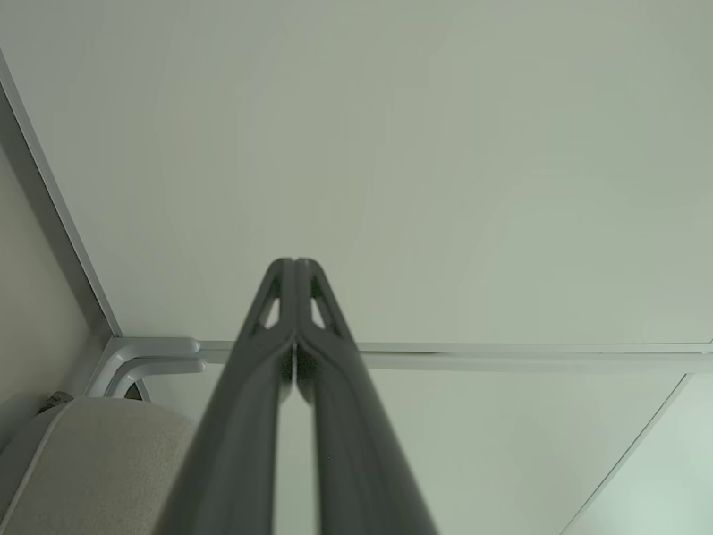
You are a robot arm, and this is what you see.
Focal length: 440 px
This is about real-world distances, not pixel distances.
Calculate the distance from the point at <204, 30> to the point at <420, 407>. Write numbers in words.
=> seventy-seven centimetres
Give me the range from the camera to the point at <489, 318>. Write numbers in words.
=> eighty centimetres
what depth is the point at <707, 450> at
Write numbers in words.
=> one hundred one centimetres
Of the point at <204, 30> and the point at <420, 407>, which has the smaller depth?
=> the point at <204, 30>
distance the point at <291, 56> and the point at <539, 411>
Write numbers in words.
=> seventy-nine centimetres
